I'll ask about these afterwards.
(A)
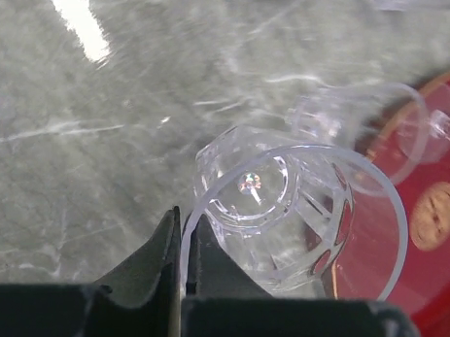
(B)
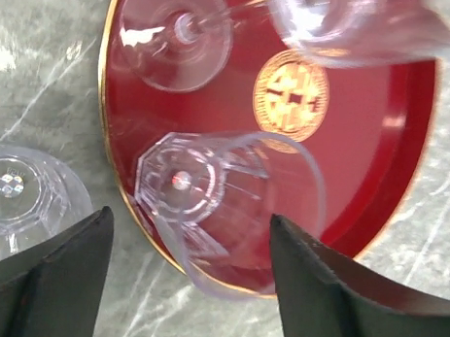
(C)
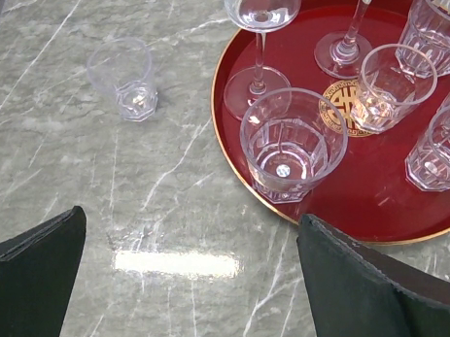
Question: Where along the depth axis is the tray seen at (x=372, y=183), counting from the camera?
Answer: about 38.0 centimetres

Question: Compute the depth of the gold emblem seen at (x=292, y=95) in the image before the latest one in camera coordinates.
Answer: about 29.2 centimetres

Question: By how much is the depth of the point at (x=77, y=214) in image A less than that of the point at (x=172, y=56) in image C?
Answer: 21.9 centimetres

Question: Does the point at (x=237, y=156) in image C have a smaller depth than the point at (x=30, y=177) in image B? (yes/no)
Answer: no

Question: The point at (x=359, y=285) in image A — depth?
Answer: about 35.3 centimetres

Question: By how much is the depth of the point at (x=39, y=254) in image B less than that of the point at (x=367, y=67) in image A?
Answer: 21.2 centimetres

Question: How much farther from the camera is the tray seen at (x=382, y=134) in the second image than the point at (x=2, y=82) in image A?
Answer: 16.1 centimetres

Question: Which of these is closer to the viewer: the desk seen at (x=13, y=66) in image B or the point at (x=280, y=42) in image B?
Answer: the desk seen at (x=13, y=66) in image B

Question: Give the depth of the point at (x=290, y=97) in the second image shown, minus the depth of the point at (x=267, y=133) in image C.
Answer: -7.4 centimetres

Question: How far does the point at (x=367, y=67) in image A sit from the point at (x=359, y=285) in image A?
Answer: about 19.3 centimetres

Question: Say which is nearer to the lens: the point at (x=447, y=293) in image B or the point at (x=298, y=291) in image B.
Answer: the point at (x=298, y=291) in image B

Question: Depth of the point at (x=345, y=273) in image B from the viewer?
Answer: about 8.8 centimetres

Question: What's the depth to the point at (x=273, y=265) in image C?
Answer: about 35.7 centimetres

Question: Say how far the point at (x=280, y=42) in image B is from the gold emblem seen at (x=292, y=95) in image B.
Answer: about 4.0 centimetres

